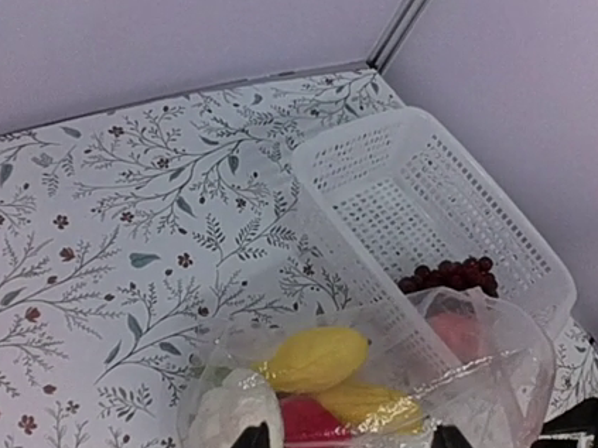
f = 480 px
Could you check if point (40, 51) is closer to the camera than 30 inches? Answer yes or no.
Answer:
yes
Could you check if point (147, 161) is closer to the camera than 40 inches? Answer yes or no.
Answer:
yes
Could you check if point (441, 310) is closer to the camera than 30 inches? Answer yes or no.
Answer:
yes
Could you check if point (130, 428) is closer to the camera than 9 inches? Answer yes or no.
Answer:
no
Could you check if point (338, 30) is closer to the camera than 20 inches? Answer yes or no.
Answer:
no
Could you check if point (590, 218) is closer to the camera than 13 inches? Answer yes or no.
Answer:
no
